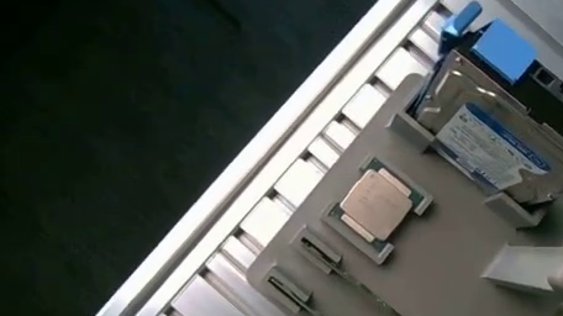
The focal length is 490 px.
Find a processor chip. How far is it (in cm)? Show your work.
Pixel: (375, 204)
Edge pixels: (358, 229), (396, 179)
Size in pixels = sqrt((396 - 358)**2 + (229 - 179)**2) = 63 px
Actual size ~ 4.6 cm
Distance = focal length * actual size / size in pixels = 490 * 4.6 / 63 = 35.8 cm
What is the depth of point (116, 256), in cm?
118.2
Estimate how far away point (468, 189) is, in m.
0.372
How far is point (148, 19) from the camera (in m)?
1.230
